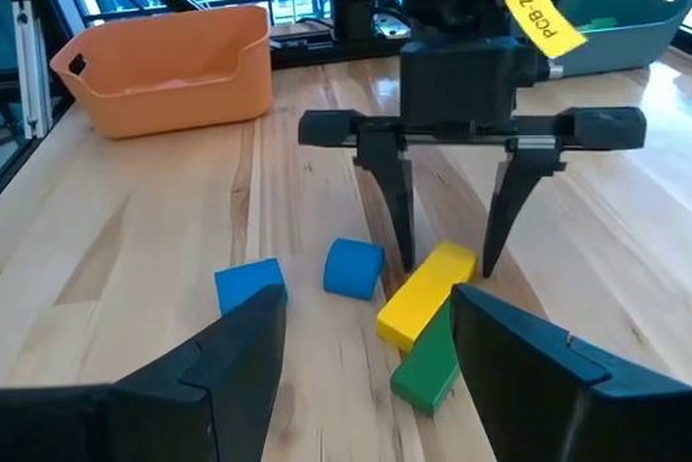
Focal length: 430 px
To swap the blue cube at pixel (239, 280) and the yellow bar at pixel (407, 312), which way should someone at the camera slide the yellow bar, left or right?
a: left
b: right
Answer: a
From the camera's viewpoint, would 'go left of the yellow bar' be a good hint for finding the blue cube at pixel (239, 280)?
a: yes
b: no
Answer: a
